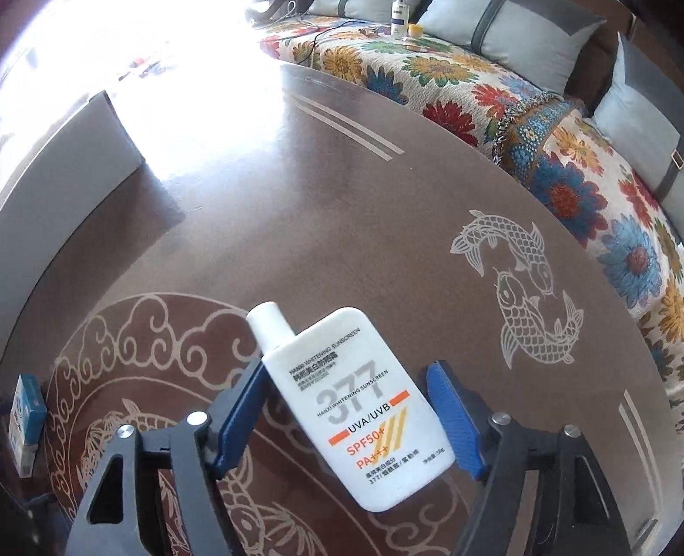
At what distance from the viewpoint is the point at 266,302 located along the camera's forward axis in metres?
0.13

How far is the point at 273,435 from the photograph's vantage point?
105 mm

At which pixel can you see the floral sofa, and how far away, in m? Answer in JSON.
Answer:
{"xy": [494, 104], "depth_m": 0.359}

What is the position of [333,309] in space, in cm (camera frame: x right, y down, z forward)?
(-0.4, 1.5, 13.1)

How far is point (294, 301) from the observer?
0.439 ft

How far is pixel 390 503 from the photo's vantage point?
0.08 metres

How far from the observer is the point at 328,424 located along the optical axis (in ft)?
0.30

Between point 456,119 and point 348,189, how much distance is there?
1.322 ft

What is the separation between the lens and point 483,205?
0.16 m

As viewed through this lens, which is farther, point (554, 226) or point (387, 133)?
point (387, 133)

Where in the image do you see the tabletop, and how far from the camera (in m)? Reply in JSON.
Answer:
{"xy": [299, 213], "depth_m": 0.158}

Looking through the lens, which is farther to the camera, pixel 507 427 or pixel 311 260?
pixel 311 260

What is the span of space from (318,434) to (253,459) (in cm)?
4.1

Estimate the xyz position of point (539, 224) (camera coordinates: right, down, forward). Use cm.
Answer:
(14.5, -4.2, 15.6)

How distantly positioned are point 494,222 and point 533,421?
0.12 meters

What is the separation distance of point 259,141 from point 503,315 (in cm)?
21.5

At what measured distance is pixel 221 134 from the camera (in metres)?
0.20

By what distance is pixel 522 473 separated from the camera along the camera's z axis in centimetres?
4.4

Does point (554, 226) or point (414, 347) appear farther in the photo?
point (554, 226)
